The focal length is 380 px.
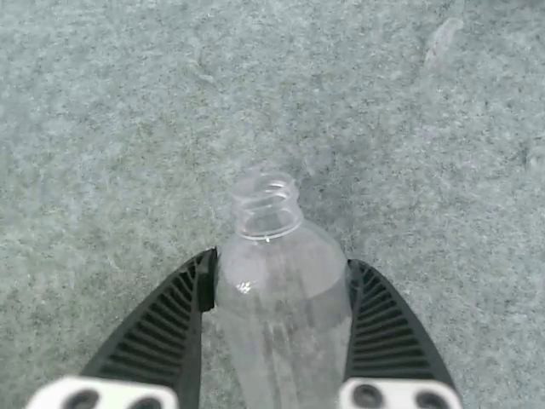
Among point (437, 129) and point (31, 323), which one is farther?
point (437, 129)

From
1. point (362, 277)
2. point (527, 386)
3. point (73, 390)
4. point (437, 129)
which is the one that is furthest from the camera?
point (437, 129)

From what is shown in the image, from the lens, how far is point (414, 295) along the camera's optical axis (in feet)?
0.748

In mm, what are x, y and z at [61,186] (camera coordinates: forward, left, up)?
(248, 141, 12)

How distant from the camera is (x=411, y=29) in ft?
0.985

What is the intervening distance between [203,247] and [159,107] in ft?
0.354

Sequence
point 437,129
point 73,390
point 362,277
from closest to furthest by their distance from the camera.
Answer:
point 73,390 < point 362,277 < point 437,129

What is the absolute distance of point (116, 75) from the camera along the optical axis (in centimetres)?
28.1

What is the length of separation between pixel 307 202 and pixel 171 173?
9.2cm

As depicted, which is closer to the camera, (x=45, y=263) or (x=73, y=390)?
(x=73, y=390)

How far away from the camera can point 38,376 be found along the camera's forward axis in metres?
0.209

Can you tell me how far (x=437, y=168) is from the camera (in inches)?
10.14

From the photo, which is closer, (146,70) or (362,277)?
(362,277)

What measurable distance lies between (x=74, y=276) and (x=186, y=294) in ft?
0.493

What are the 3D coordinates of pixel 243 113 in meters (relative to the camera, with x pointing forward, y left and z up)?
(0.271, 0.027, 0.065)

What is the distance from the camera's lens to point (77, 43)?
0.292 meters

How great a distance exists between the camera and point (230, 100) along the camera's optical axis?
275 mm

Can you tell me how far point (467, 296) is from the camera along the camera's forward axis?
0.745ft

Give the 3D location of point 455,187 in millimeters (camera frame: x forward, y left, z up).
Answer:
(253, -114, 12)

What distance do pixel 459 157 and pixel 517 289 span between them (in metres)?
0.091

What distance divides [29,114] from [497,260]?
1.060 feet

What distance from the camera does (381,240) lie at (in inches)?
9.43

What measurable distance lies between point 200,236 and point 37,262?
9.7 cm
